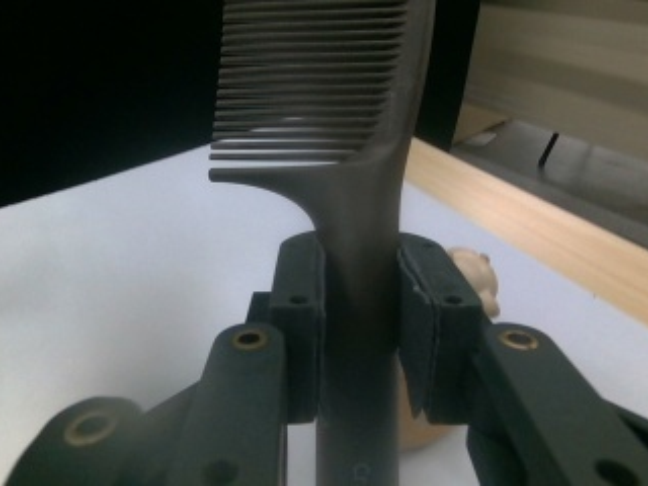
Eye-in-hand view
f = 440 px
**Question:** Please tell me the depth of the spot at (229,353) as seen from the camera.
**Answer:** Depth: 65 millimeters.

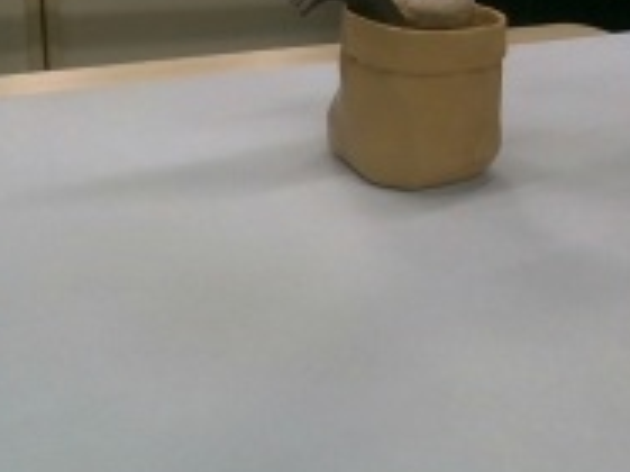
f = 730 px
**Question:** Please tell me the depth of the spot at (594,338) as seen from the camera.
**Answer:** Depth: 270 millimeters.

